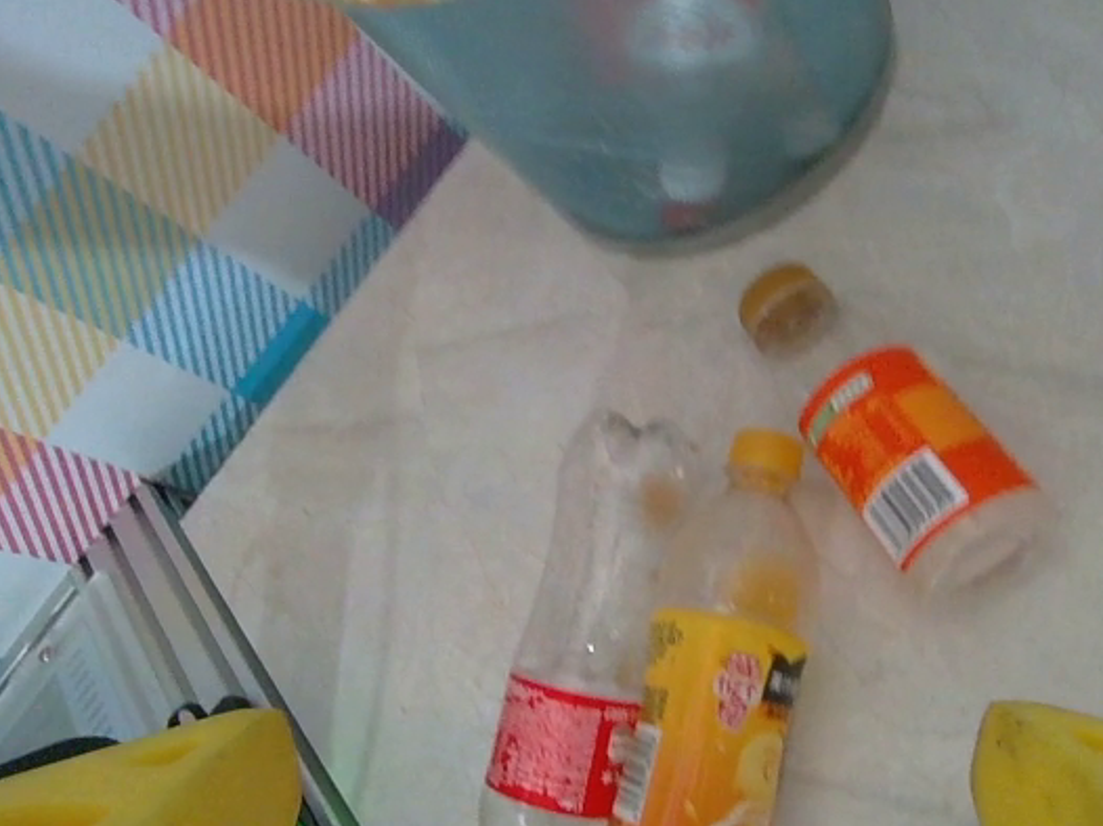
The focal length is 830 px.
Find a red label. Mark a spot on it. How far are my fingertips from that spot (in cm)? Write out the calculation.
Where the fingertips would meet: at (632, 749), depth ~ 9.3 cm
Red label: at (556, 741), depth ~ 31.7 cm
Ahead = object depth - fingertip depth = 31.7 - 9.3 = 22.4 cm
Right of the fingertips ~ -2.6 cm
Down from the fingertips ~ 8.1 cm
Total distance = sqrt(ahead**2 + right**2 + down**2) = sqrt(22.4**2 + (-2.6)**2 + 8.1**2) = 24.0 cm
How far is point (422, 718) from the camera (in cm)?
41.8
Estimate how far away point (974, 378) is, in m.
0.35
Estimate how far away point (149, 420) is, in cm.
59.3
